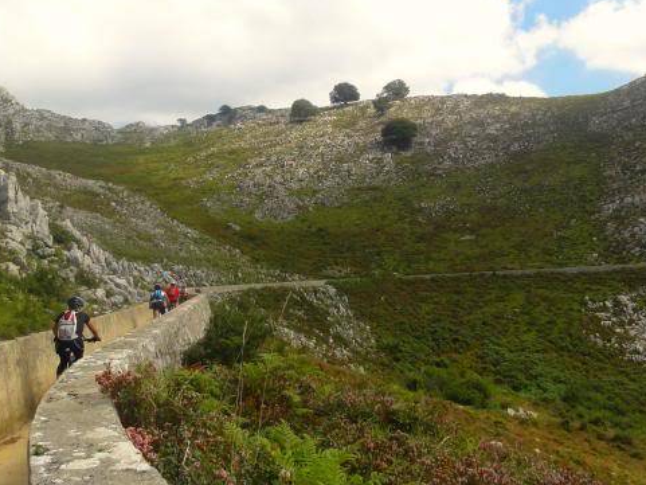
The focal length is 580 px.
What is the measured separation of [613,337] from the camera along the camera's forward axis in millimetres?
48325

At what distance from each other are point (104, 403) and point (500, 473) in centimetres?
745

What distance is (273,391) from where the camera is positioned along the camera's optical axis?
1183 cm

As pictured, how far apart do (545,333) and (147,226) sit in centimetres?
4078

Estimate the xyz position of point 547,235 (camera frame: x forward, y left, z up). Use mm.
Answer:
(73981, -27874, 1044)

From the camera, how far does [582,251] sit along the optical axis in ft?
222

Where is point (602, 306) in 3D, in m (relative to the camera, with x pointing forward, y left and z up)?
(52.90, -24.45, -5.47)

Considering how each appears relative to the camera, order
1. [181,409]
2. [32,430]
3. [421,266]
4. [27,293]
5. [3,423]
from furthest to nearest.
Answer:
[421,266]
[27,293]
[3,423]
[181,409]
[32,430]

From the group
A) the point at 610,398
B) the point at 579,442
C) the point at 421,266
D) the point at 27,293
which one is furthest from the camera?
the point at 421,266

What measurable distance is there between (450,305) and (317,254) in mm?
22893

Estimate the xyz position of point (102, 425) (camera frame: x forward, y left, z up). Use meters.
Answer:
(6.80, 2.49, -2.04)

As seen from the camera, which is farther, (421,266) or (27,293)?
(421,266)

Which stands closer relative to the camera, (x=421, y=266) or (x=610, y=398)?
(x=610, y=398)

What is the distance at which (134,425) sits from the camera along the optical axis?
7694 millimetres

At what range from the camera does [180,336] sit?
16.2 meters

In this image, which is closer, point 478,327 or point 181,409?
point 181,409

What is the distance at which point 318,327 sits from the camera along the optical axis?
144ft

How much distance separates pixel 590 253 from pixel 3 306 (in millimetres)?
63037

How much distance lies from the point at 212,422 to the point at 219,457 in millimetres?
891

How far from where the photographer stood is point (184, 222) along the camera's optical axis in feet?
254

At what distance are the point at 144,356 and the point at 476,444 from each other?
329 inches

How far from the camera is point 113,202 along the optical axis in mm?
69961

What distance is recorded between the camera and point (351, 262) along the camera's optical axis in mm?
70333
